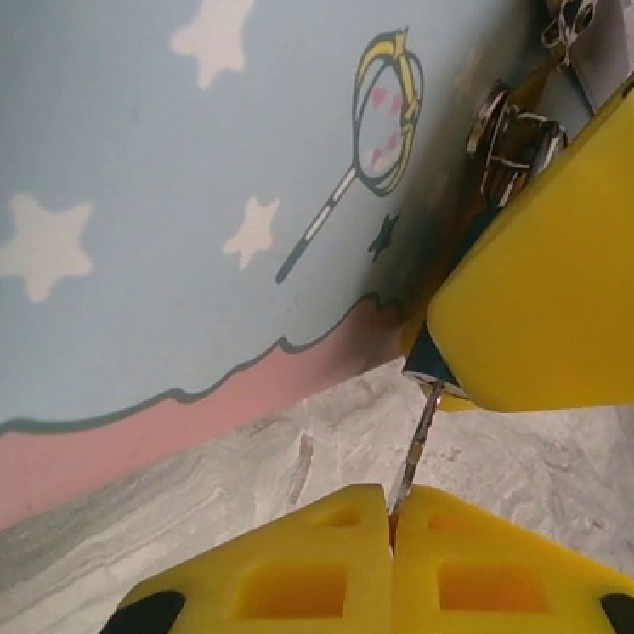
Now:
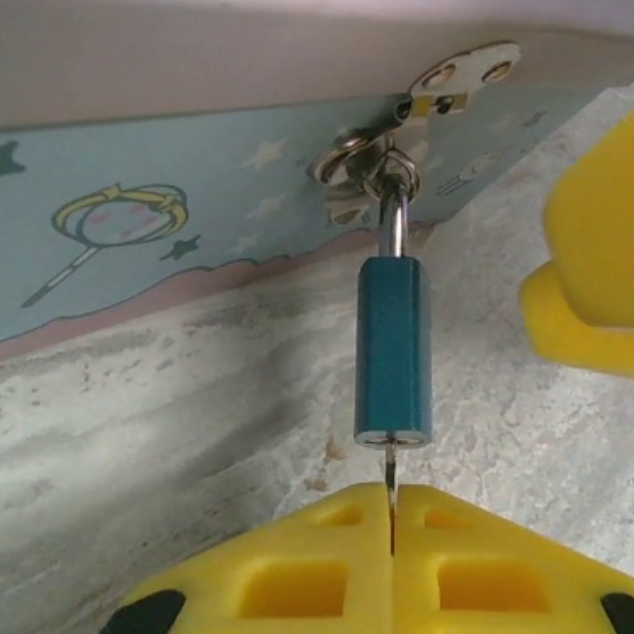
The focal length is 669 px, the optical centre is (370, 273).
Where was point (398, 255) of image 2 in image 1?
moved
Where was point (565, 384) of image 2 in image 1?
hidden
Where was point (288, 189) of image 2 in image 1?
moved
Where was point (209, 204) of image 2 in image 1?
moved
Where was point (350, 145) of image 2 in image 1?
moved
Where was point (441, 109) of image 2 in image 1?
moved
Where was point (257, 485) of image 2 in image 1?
out of view
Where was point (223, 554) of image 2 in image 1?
on the gripper
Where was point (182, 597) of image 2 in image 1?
on the gripper
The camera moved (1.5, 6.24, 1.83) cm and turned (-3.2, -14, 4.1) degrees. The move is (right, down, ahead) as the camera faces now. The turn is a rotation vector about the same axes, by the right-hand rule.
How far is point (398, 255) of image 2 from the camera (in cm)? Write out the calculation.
Same point in image 1: it moved, so can't triangulate
Depth by eye ≈ 10.1 cm
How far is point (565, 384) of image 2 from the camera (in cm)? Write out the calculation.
Same point in image 1: hidden, so can't triangulate
Depth by eye ≈ 18.1 cm
